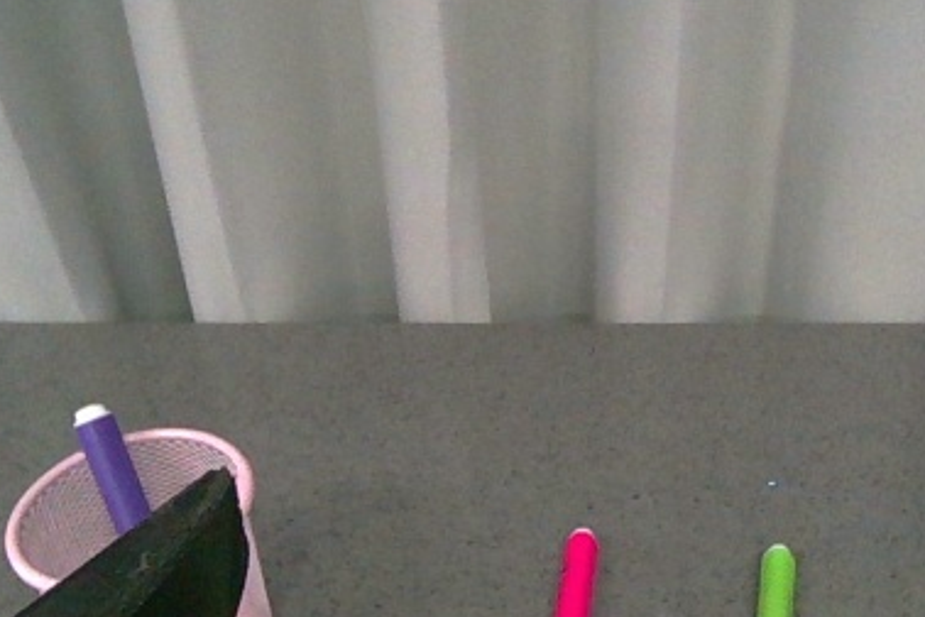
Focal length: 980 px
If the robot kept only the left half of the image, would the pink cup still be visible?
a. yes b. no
a.
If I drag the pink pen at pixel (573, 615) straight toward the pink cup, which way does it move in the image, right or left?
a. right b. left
b.
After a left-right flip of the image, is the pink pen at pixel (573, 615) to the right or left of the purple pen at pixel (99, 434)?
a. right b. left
b.
